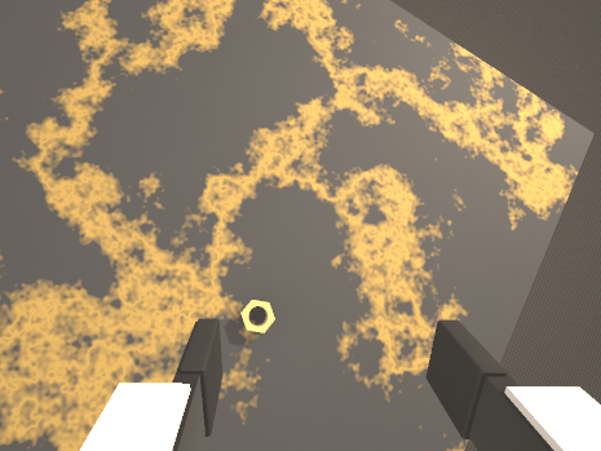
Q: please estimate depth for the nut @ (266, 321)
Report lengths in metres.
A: 0.335 meters, roughly.
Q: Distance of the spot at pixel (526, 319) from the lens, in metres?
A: The spot at pixel (526, 319) sits about 1.180 meters away.
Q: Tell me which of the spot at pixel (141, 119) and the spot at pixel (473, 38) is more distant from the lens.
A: The more distant is the spot at pixel (473, 38).
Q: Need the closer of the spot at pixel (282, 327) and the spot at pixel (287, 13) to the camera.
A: The spot at pixel (282, 327), I think.
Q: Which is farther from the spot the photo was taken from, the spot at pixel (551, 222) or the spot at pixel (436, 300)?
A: The spot at pixel (551, 222) sits farther back.
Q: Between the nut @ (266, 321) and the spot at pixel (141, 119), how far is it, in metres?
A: I get 0.275 meters.
